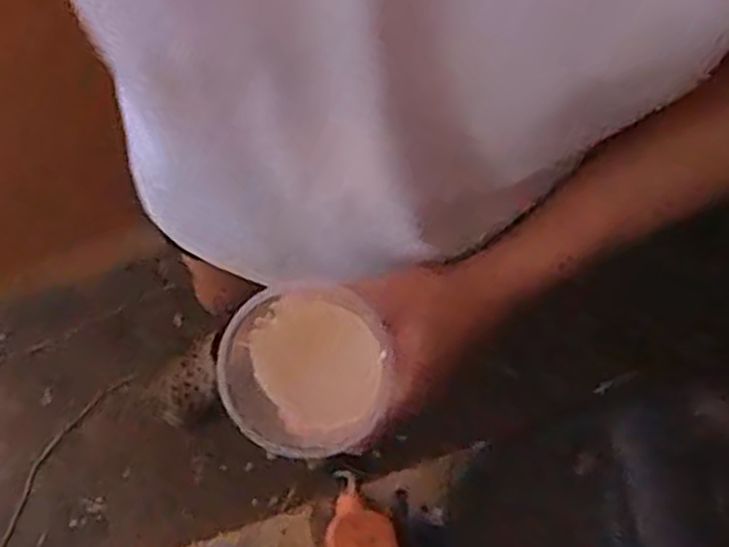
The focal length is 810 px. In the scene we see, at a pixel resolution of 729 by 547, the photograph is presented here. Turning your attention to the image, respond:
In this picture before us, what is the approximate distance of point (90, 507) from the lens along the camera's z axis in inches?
48.98

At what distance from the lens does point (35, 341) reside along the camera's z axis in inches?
51.15

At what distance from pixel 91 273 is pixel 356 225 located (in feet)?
3.167

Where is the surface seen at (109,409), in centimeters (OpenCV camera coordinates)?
(-42.9, 22.9, 129.7)

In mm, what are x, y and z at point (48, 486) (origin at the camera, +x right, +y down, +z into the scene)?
(-512, 345, 1232)

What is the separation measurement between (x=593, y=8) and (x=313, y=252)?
0.935 feet

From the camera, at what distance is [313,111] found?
404 mm

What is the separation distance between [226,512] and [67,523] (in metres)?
0.258

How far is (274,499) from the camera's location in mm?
1268

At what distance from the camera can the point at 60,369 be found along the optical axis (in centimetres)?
128.7

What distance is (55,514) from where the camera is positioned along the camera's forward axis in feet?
4.022

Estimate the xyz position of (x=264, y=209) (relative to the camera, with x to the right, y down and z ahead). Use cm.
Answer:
(-6.8, -4.0, 52.6)

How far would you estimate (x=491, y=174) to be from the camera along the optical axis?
18.10 inches

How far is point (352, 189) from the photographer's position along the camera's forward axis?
45.5 cm

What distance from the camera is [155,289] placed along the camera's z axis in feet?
4.457
